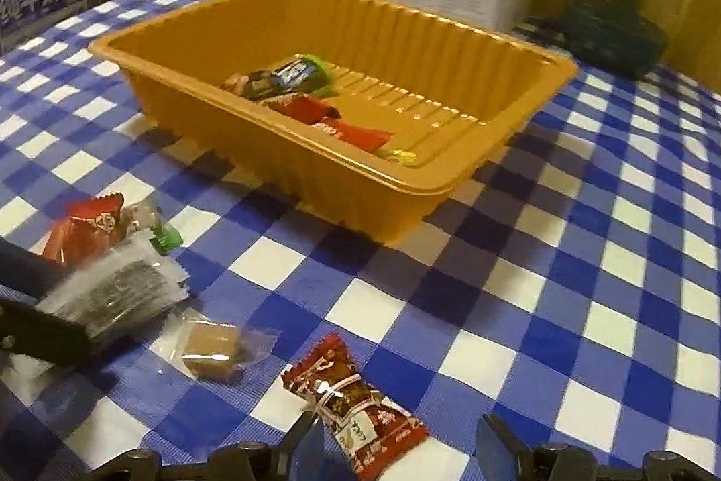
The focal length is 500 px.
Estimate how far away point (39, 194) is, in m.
0.248
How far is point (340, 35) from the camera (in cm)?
37.5
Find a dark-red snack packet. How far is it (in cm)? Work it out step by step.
Pixel: (367, 425)
Edge pixels: (310, 351), (396, 459)
Size in the image = √((396 − 310)² + (459 − 351)²) = 138 px
Physical size ≈ 5.2 cm
Distance from the camera = focal length × physical size ÷ size in the image = 500 × 5.2 ÷ 138 = 18.8 cm
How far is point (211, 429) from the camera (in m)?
0.178
